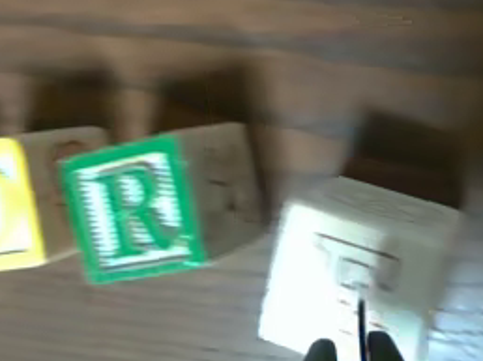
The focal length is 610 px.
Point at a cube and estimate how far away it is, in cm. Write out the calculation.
Location: (365, 240)
Endpoints: (274, 253), (440, 299)
Size in the image = √((440 − 274)² + (299 − 253)²) = 172 px
Real size ≈ 3.2 cm
Depth = focal length × real size / size in the image = 610 × 3.2 / 172 = 11.3 cm
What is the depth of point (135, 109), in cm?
15.7
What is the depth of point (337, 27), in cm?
13.7
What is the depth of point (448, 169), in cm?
13.3
